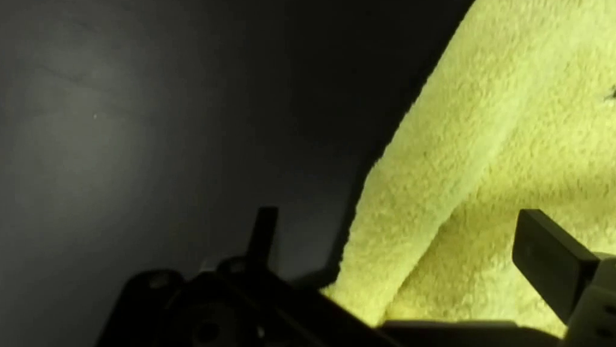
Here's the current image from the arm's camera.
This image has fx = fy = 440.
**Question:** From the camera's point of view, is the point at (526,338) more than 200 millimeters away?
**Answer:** No.

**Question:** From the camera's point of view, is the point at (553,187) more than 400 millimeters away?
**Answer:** No.

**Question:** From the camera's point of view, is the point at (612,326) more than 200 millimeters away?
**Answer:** No.

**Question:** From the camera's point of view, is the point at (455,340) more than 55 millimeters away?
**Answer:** Yes.

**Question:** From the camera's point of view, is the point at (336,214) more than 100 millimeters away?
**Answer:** Yes.

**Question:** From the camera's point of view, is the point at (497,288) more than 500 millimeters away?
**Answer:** No.

